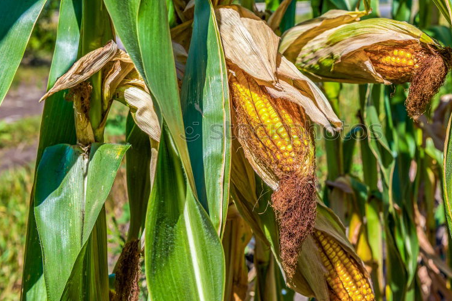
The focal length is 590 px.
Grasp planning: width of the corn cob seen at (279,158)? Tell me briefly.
5.5 cm
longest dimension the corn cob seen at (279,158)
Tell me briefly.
Best guess, 18.3 cm.
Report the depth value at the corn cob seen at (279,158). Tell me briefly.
The camera is 50.4 cm from the corn cob seen at (279,158).
